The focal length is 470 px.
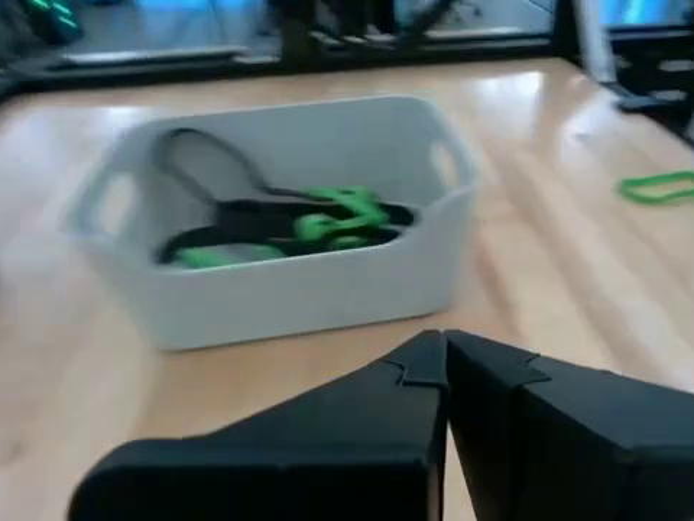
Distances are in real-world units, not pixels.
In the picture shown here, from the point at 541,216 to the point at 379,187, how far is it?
0.118 meters

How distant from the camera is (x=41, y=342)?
27.5 cm

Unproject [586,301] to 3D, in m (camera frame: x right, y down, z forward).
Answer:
(0.137, 0.024, 0.254)

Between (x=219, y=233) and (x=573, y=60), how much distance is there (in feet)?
1.740

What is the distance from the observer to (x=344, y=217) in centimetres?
30.7

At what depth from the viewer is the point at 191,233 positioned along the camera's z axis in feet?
1.032

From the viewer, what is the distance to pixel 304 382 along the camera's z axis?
23.4 cm

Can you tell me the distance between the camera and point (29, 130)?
0.521 m

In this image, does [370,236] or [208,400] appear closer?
[208,400]

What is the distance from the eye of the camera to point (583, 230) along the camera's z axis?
1.000ft

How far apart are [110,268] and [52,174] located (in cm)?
27.5

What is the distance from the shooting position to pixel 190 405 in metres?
0.231

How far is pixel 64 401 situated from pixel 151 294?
0.229 ft

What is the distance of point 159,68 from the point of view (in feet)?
2.012

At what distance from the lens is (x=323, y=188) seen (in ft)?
1.097

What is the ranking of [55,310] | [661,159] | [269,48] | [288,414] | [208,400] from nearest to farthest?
[288,414] → [208,400] → [55,310] → [661,159] → [269,48]

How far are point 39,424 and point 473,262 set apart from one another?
24.3 cm

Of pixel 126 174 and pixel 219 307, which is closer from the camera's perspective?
pixel 219 307

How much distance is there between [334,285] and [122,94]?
49.0cm

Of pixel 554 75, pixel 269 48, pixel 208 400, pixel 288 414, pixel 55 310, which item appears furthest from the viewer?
pixel 269 48

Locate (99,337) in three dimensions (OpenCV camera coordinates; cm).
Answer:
(-13.7, 4.3, 27.4)

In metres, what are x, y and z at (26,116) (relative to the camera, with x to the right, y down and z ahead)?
(-0.354, -0.160, 0.556)

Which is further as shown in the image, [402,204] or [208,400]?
[402,204]
